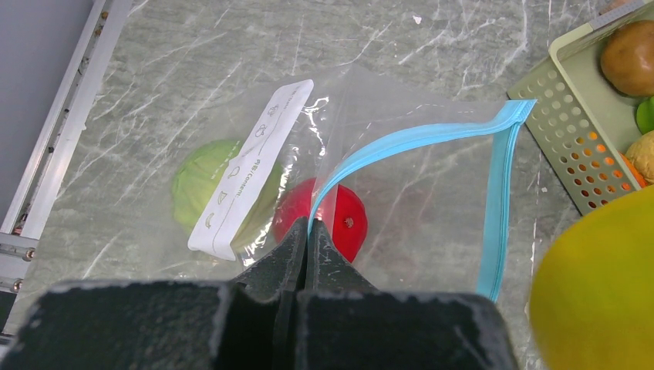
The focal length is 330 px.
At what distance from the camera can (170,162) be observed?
339 millimetres

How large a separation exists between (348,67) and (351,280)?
346 millimetres

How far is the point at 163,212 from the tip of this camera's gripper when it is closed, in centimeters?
23.8

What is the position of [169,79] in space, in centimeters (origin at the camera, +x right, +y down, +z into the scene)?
(-16.9, -11.6, 35.5)

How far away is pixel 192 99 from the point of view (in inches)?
13.96

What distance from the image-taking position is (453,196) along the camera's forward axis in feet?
1.23

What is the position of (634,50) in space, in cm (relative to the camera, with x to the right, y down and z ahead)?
(35.8, -15.9, 38.3)

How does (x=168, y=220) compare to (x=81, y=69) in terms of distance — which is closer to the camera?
(x=168, y=220)

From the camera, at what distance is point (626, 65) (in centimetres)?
39.3

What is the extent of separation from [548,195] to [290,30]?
363mm

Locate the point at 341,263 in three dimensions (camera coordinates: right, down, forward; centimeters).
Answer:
(0.4, 2.1, 9.4)

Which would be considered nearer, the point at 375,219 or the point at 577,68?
the point at 375,219

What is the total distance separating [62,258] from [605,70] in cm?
64.9

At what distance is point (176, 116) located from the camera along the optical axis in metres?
0.35

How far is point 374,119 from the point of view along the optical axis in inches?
14.85

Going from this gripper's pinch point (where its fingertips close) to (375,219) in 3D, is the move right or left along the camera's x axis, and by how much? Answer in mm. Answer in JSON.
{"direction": "right", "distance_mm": 60}

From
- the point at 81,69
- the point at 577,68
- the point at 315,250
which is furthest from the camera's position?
the point at 577,68

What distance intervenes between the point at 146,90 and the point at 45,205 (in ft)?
0.50

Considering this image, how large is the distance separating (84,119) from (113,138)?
0.04m

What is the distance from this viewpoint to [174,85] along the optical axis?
1.164ft

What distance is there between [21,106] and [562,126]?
56.2 centimetres

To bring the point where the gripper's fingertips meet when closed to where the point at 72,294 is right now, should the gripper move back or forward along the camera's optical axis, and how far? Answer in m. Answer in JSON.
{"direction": "back", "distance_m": 0.116}

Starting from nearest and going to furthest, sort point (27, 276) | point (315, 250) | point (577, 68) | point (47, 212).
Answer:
point (315, 250)
point (27, 276)
point (47, 212)
point (577, 68)

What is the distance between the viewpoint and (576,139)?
0.34m

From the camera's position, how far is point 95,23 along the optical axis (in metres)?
0.38

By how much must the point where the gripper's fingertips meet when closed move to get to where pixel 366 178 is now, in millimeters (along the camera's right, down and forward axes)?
(51, -27, 216)

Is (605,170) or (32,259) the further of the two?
(605,170)
